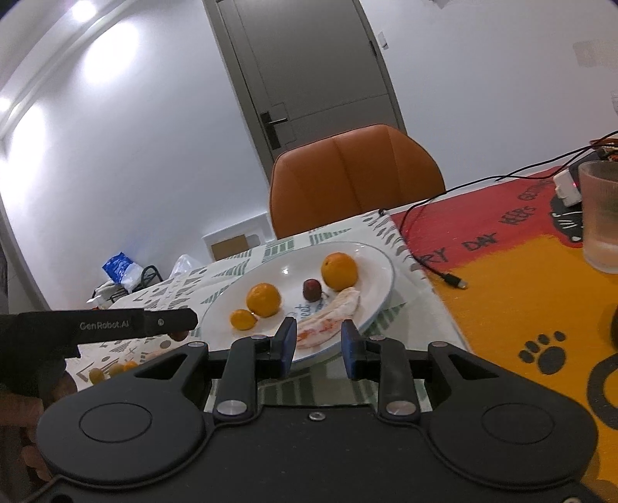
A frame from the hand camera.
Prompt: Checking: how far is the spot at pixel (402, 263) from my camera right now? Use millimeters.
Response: Looks like 305 mm.

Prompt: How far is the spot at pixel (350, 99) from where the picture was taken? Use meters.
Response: It's about 1.507 m away.

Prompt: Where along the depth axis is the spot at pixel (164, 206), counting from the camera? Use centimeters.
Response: About 170.6 cm.

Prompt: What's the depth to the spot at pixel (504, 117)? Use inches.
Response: It's about 26.9 in away.

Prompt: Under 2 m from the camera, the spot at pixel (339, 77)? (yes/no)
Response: yes

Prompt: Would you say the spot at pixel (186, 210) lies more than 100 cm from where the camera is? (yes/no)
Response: yes

